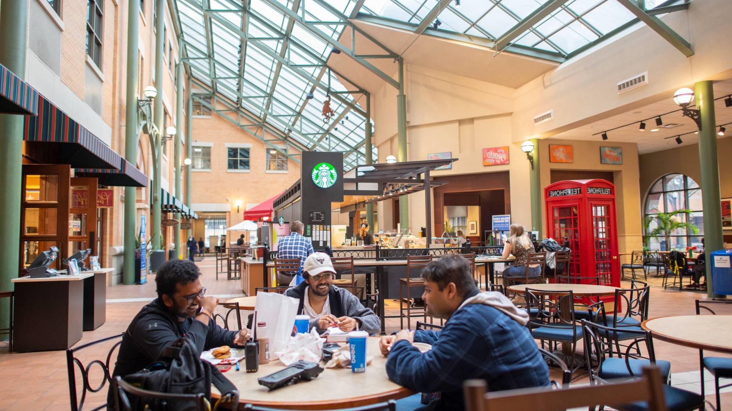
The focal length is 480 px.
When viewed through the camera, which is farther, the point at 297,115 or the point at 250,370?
the point at 297,115

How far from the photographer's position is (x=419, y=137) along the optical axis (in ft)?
54.0

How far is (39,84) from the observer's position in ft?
24.6

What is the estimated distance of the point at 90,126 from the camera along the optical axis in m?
10.3

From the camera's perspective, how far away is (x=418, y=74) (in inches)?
642

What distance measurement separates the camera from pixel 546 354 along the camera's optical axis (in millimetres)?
2461

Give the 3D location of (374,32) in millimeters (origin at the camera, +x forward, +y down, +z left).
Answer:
(15359, -5514, -286)

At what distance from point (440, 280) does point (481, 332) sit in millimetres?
326

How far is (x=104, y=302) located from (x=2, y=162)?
102 inches

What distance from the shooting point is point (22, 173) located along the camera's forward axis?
648 centimetres

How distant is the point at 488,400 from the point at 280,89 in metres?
23.3

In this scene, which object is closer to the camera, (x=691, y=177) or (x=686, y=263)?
(x=686, y=263)

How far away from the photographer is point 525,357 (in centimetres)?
181

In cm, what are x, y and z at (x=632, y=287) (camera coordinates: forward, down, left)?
(515, 88, -285)

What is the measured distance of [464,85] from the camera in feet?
50.3

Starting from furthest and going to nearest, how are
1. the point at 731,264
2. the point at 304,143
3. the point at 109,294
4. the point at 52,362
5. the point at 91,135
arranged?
the point at 304,143 → the point at 109,294 → the point at 731,264 → the point at 91,135 → the point at 52,362

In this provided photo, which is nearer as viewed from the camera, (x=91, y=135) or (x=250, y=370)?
(x=250, y=370)

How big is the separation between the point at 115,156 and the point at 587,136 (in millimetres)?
12667

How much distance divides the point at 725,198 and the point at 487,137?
744 centimetres

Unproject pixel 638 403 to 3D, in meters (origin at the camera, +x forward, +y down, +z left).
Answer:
(2.53, 1.04, -1.43)

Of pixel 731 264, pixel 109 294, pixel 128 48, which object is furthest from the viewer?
pixel 128 48

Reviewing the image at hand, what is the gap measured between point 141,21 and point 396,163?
32.9 feet

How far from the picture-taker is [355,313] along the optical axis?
3369 mm
